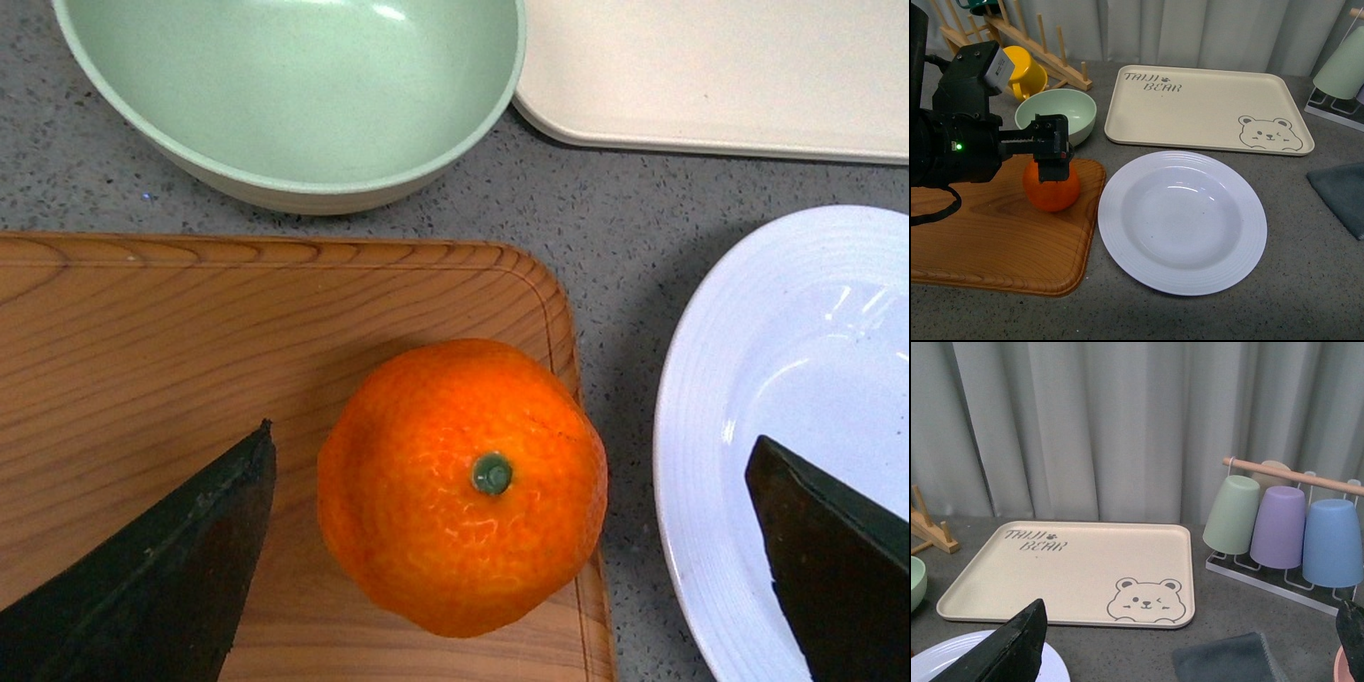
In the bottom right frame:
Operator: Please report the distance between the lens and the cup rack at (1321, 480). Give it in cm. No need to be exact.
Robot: Roughly 50 centimeters
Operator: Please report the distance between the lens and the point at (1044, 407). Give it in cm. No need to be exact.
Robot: Roughly 64 centimeters
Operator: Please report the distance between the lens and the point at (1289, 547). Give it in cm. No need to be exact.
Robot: Roughly 49 centimeters
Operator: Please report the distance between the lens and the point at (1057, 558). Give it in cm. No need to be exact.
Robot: Roughly 63 centimeters
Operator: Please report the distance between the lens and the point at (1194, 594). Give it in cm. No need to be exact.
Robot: Roughly 54 centimeters
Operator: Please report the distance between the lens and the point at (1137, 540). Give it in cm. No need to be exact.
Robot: Roughly 68 centimeters
